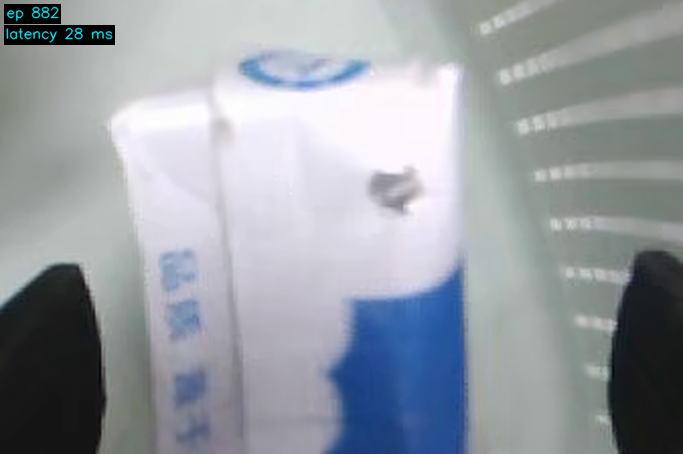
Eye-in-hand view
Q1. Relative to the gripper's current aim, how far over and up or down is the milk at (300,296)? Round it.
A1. Left by 0.01 meters; up by 0.01 meters.

